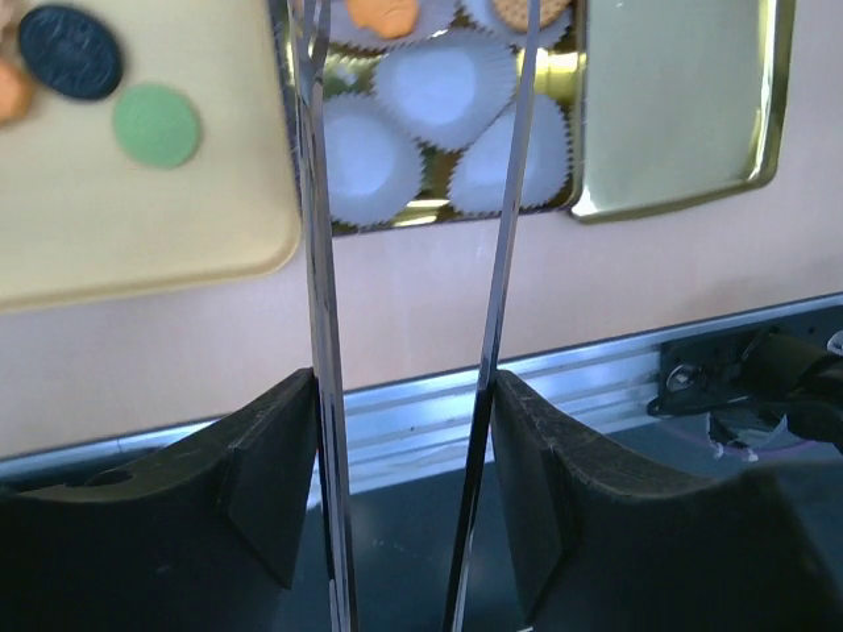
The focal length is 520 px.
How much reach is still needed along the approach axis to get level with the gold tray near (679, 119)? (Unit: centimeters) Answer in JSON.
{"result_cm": 26.4}
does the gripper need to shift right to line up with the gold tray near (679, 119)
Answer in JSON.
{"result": true}
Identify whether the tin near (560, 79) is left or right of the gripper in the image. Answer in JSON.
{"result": "right"}
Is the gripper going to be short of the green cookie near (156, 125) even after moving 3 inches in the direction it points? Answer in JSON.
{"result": true}
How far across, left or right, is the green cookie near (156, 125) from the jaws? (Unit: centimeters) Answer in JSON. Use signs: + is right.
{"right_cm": -14.4}
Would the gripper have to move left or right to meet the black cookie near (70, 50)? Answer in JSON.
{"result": "left"}
